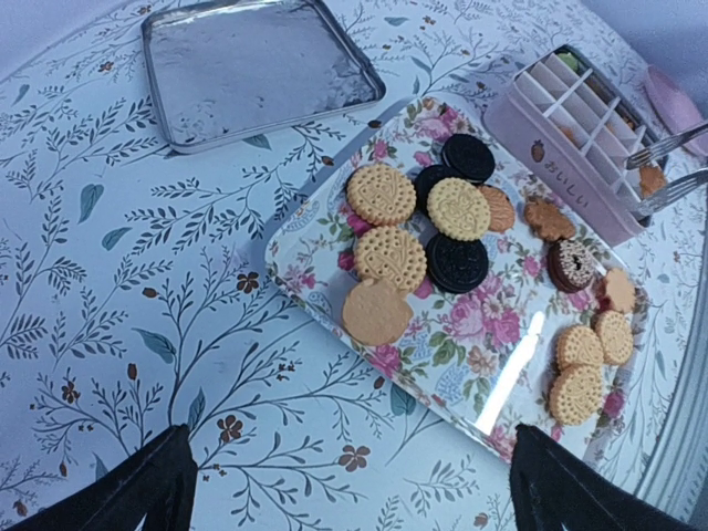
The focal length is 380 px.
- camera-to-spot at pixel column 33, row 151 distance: 222 mm
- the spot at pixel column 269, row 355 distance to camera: 217 mm
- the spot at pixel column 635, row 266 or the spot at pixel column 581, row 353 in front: the spot at pixel column 581, row 353
